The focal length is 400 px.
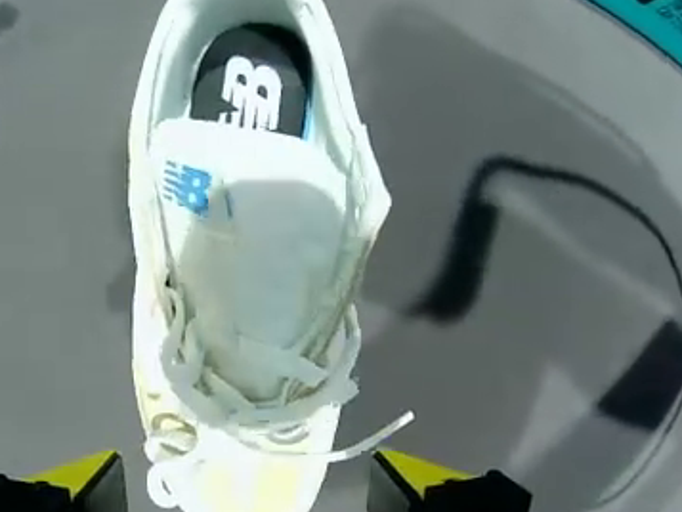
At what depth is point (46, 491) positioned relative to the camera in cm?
5.4

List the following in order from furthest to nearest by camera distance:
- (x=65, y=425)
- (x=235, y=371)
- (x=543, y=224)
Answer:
(x=543, y=224) → (x=65, y=425) → (x=235, y=371)

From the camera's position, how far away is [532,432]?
0.839ft

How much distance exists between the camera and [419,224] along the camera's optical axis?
241 mm

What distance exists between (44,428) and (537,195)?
365 mm

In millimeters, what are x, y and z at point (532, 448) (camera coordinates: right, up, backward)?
(151, -133, -256)

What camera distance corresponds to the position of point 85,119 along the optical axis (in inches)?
8.01

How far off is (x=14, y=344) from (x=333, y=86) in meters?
0.234

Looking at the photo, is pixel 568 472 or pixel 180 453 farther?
pixel 568 472

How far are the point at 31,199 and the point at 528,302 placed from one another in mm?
328

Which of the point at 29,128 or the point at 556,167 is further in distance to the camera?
the point at 556,167

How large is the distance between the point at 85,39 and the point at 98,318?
0.620 feet

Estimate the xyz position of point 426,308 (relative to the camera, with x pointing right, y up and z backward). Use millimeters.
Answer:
(52, -30, -240)

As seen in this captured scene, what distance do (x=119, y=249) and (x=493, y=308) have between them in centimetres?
23.2

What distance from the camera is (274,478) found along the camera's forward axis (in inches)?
6.02

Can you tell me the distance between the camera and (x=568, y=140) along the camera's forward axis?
27.1 centimetres

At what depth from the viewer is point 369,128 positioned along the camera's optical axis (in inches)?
9.37

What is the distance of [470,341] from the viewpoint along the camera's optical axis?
24.6 centimetres

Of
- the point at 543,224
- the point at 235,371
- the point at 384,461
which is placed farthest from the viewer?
the point at 543,224

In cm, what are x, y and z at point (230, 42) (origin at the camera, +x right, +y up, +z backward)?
(-5.1, 11.3, -18.5)

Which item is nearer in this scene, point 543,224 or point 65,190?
point 65,190

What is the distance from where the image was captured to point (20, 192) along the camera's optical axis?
19.3 centimetres

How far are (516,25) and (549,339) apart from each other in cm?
23.9
